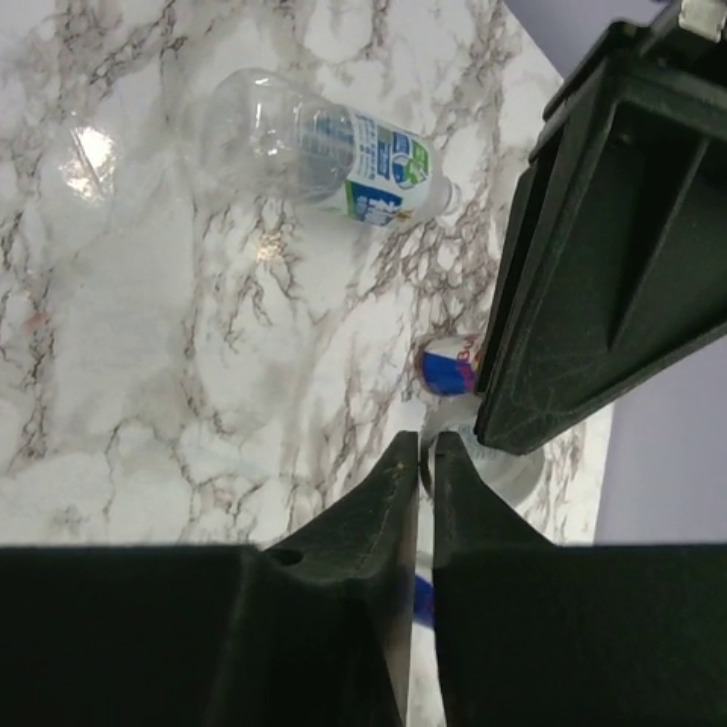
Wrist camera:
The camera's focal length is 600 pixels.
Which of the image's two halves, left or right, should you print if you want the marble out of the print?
right
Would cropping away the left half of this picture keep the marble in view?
no
